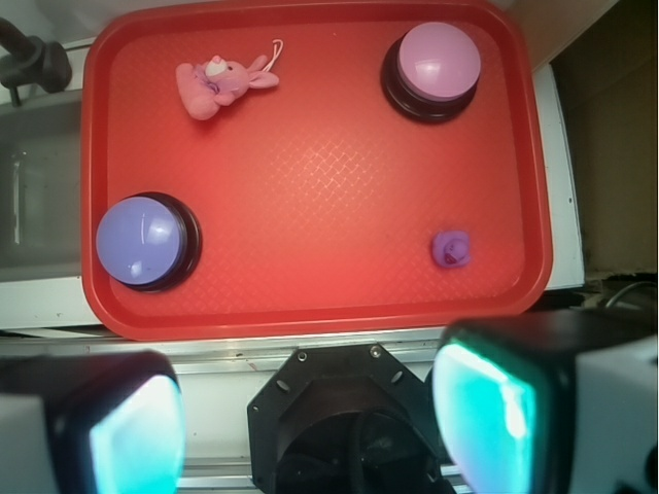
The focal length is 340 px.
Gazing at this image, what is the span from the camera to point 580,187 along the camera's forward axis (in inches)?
12.22

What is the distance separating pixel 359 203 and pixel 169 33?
0.238m

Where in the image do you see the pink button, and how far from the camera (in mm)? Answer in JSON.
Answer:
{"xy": [436, 64], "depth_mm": 276}

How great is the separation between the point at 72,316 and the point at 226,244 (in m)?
0.150

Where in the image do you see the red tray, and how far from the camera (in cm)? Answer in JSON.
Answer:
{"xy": [330, 195], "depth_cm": 29.8}

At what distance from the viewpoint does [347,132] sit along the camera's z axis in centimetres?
30.2

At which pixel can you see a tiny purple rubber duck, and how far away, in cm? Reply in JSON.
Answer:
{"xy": [451, 248], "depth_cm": 28.0}

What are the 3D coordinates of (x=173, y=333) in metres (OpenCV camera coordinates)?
(-0.115, 0.067, 0.276)

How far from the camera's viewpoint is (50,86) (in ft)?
0.957

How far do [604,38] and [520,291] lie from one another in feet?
0.796

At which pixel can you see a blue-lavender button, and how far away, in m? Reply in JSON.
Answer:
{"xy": [143, 243], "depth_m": 0.256}

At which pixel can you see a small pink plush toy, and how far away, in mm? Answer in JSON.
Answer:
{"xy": [219, 81], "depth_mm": 275}

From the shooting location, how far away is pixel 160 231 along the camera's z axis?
0.850 ft

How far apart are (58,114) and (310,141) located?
23.8 cm

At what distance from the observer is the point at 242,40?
0.998 ft

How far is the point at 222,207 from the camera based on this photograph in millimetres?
294

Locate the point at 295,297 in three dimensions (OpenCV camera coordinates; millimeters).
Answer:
(-15, 39, 291)

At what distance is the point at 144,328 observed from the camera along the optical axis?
276 mm

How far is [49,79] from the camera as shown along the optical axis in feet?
0.938
